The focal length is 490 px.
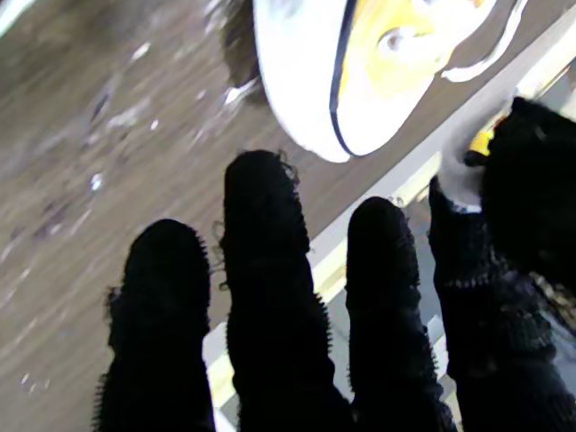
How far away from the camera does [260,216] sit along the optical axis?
10.8 cm

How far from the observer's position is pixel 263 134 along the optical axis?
256mm

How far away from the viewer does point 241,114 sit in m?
0.223

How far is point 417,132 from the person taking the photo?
16.48 inches

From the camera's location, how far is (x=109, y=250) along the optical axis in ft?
0.778

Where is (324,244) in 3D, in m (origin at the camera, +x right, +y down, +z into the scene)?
(0.035, 0.025, 0.434)

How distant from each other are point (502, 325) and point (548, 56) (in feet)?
1.565

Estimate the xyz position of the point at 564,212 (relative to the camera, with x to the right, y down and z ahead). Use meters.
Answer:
(0.037, 0.000, 0.060)

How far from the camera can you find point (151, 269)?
103 millimetres

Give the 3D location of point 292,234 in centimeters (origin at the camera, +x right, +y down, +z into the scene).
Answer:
(0.1, 0.4, 10.7)

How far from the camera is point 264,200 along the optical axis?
0.109 metres

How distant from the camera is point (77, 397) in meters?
0.372

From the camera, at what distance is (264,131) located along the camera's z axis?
25.2 cm
